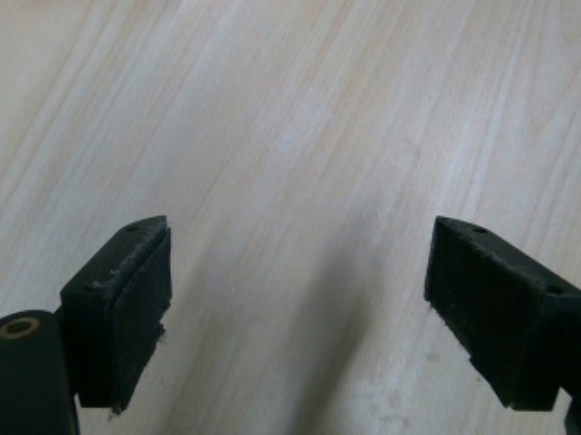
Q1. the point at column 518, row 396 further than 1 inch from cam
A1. Yes.

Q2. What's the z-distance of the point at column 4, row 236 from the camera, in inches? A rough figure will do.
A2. 5 inches.

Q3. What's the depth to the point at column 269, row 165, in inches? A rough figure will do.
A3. 5 inches.

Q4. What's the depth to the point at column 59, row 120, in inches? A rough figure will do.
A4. 5 inches.

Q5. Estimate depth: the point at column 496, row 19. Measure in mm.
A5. 153 millimeters.

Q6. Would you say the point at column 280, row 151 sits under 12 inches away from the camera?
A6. Yes.

